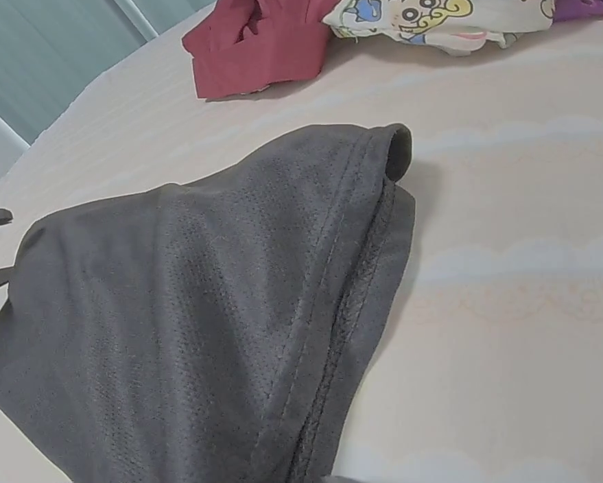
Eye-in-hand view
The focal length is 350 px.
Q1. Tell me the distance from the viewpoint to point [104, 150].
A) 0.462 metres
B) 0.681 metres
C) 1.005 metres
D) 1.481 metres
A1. A)

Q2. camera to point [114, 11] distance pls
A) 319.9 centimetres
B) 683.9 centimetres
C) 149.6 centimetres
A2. C)

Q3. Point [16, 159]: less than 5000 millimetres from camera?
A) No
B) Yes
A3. B)

